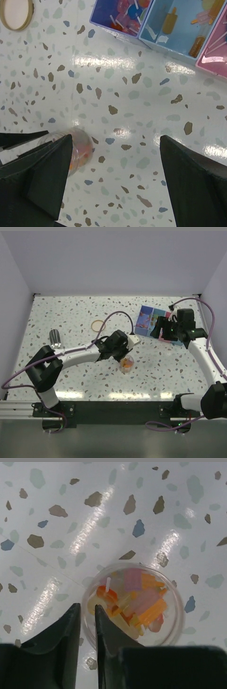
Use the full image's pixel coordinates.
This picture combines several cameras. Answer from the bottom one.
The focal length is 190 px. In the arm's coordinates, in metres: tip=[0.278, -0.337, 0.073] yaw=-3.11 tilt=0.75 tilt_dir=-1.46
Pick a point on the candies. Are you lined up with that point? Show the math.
Candies: pixel (141, 604)
Spot straight below the gripper: (92, 595)
Offset right in the image ≈ 0.049 m
Offset up in the image ≈ -0.005 m
Image right, in the arm's axes = (cos(yaw), sin(yaw)) = (cos(-3.11), sin(-3.11)) = (-1.000, -0.032)
Image up, in the arm's axes = (-sin(yaw), cos(yaw)) = (0.032, -1.000)
Move = offset right * image right + offset up * image up = 0.049 * (-1.000, -0.032) + (-0.005) * (0.032, -1.000) = (-0.049, 0.003) m
New position = tip + move = (0.278, -0.337) + (-0.049, 0.003) = (0.229, -0.334) m
Distance to move = sqrt((-0.049)^2 + 0.003^2) = 0.049 m
Lined up (within 0.02 m)? 0.049 >= 0.02, so no
